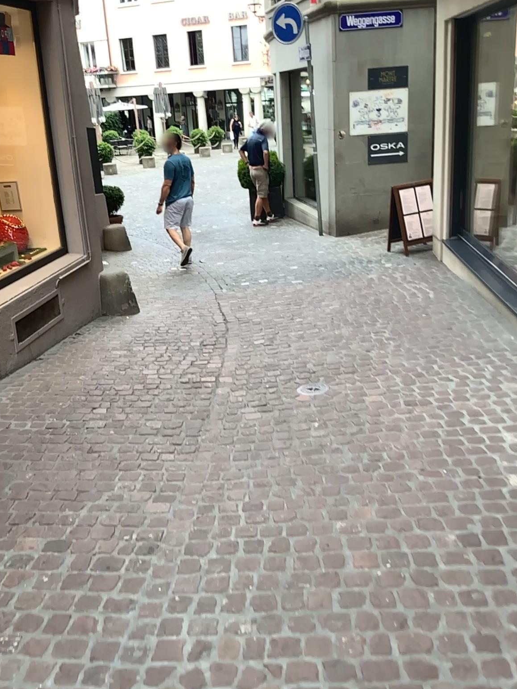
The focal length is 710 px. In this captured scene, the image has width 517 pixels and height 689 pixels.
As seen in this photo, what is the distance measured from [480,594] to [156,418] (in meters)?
2.29

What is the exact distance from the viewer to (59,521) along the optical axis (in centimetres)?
307

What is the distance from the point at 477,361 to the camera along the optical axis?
15.6 feet

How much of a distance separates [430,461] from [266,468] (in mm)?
789

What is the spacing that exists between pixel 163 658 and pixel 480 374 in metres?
2.95

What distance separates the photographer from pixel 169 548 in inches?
112

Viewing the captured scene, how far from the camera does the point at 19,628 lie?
240 centimetres

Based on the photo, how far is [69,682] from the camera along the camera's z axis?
2.17m

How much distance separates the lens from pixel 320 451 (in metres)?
3.66

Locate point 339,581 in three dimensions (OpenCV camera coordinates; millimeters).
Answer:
(290, 844, 2559)

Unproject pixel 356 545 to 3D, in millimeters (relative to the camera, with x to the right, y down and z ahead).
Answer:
(381, 777, 2784)

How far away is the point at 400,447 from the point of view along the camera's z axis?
3613 mm

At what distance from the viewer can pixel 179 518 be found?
3080mm

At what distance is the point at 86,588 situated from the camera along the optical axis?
261 centimetres

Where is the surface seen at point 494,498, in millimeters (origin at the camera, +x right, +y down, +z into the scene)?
(999, 653, 3052)
